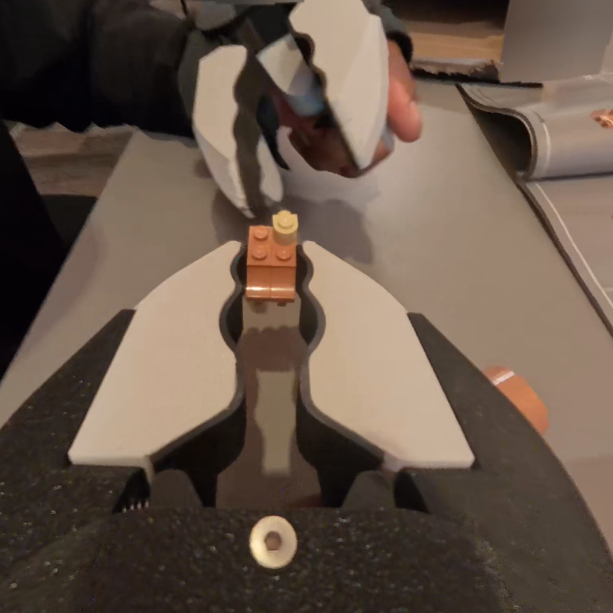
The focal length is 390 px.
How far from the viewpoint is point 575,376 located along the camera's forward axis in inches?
7.79

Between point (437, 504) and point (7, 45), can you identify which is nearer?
point (437, 504)

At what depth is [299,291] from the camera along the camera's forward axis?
127mm

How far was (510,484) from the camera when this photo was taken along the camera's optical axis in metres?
0.066

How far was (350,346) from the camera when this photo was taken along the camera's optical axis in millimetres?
87

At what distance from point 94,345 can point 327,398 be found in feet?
0.166

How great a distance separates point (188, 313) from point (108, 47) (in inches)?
13.11

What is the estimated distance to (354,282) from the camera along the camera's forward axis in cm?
10.7

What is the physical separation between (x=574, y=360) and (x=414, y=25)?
437 mm

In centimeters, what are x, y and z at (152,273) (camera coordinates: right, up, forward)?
(-10.4, 2.3, 24.7)

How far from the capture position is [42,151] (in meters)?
1.782

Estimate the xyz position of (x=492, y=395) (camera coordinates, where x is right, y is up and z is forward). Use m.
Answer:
(0.035, -0.016, 0.080)

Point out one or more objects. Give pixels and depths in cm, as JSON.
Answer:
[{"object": "booklet", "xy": [610, 132], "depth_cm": 24.8}]

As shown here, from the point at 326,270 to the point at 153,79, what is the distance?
293 millimetres

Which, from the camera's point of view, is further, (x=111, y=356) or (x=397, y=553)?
(x=111, y=356)

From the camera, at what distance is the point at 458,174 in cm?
28.8

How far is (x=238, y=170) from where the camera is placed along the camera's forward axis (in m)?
0.136

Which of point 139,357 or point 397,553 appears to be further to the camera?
point 139,357
